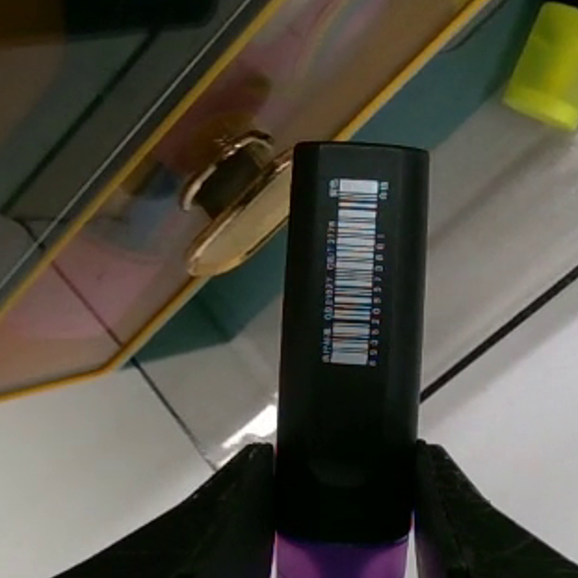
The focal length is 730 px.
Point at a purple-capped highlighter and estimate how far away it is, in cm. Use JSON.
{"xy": [357, 194], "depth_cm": 12.2}
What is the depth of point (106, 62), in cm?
10.8
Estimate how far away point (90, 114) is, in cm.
11.5
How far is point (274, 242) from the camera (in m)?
0.28
